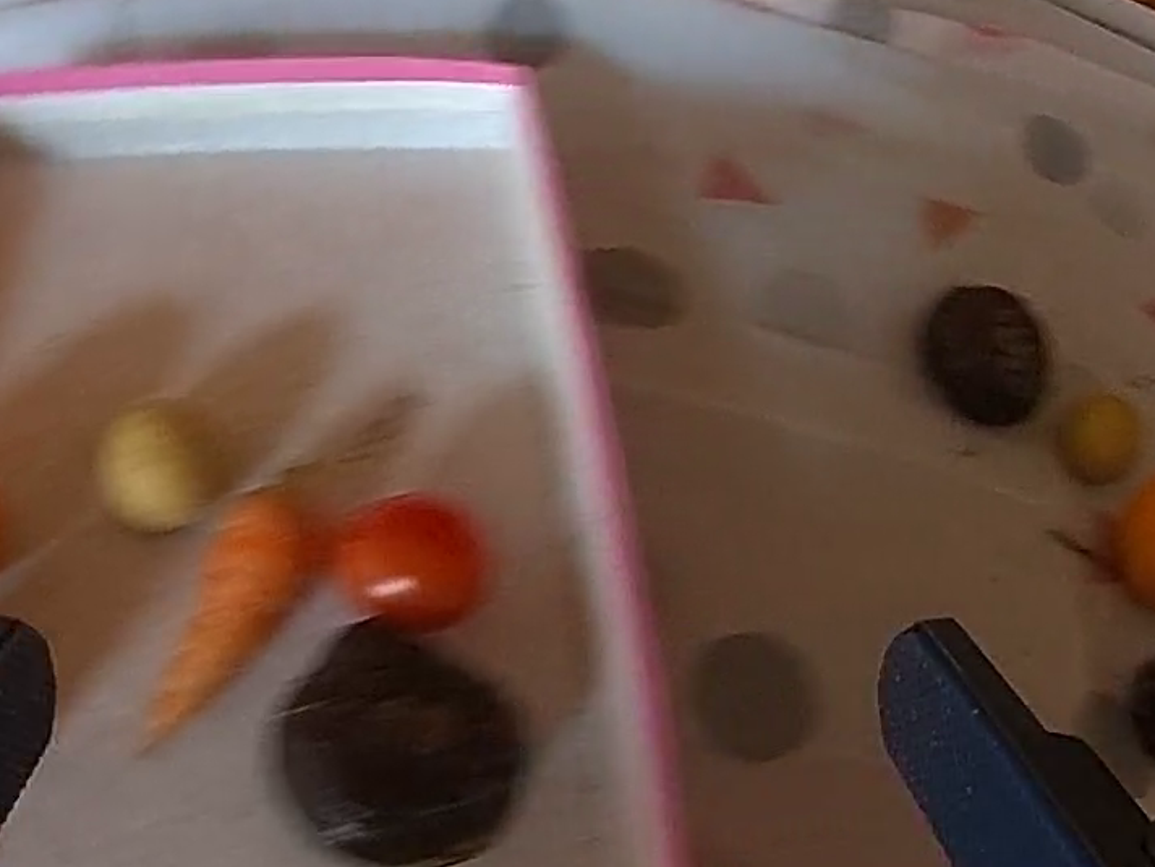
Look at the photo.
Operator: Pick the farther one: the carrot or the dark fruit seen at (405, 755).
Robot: the carrot
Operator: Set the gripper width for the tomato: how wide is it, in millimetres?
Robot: 30 millimeters
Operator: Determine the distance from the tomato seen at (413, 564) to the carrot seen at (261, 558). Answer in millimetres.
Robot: 31 millimeters
